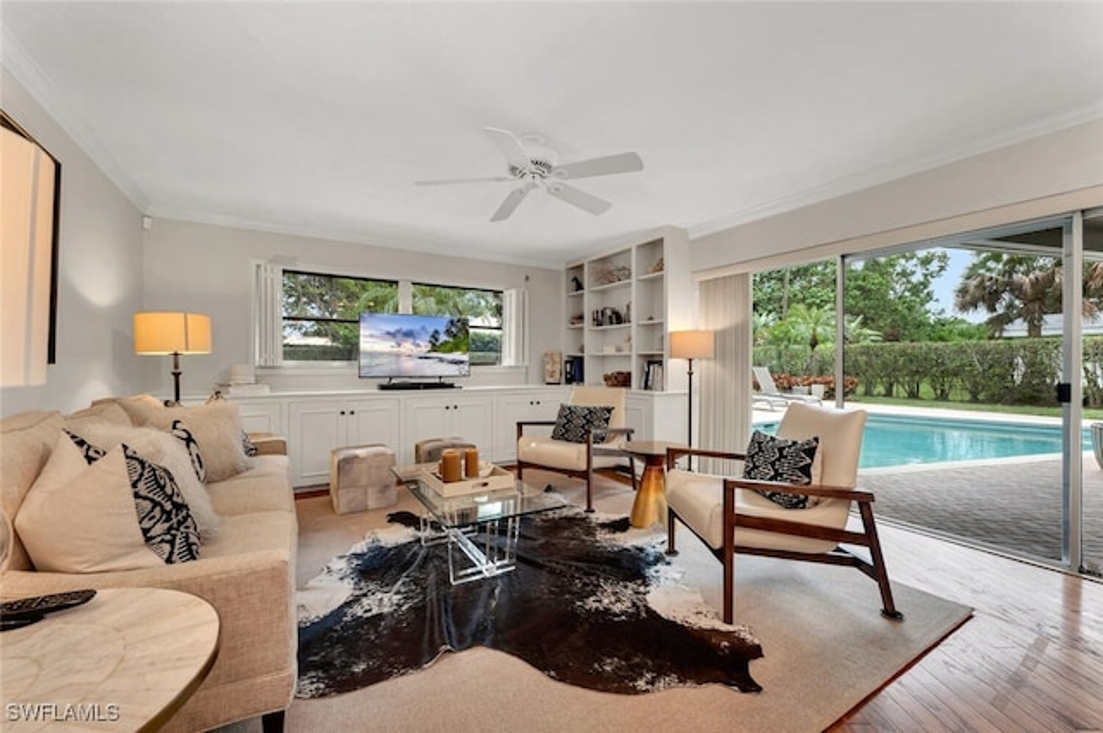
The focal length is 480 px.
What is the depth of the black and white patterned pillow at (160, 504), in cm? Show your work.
Opposite edges: (127, 445), (166, 564)
True size ≈ 38.3 cm
Apparent size = √((166 − 127)² + (564 − 445)²) = 125 px
Distance = focal length × true size / apparent size = 480 × 38.3 / 125 = 147.1 cm
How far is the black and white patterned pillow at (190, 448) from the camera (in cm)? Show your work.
Opposite edges: (172, 421), (205, 474)
True size ≈ 30.4 cm
Apparent size = √((205 − 172)² + (474 − 421)²) = 62 px
Distance = focal length × true size / apparent size = 480 × 30.4 / 62 = 235.4 cm
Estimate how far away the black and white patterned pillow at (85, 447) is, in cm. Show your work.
Opposite edges: (67, 429), (92, 464)
True size ≈ 13.1 cm
Apparent size = √((92 − 67)² + (464 − 429)²) = 43 px
Distance = focal length × true size / apparent size = 480 × 13.1 / 43 = 146.2 cm
